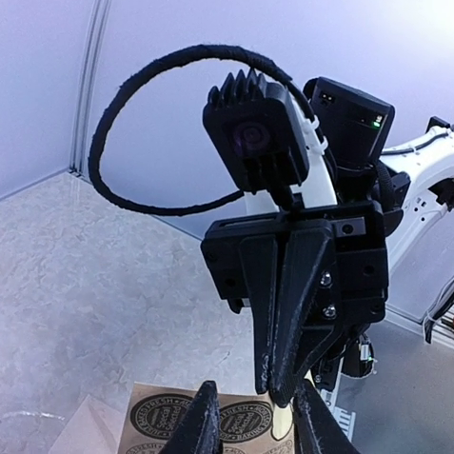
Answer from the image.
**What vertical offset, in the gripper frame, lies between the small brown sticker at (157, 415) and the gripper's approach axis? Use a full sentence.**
The up/down move of the end effector in its own frame that lines it up with the small brown sticker at (157, 415) is 3.1 centimeters down.

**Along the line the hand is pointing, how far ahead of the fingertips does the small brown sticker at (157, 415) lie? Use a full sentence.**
The axial distance from the jaws to the small brown sticker at (157, 415) is 0.8 centimeters.

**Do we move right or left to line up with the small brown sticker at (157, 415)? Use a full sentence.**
Relative to the gripper, the small brown sticker at (157, 415) is on the left.

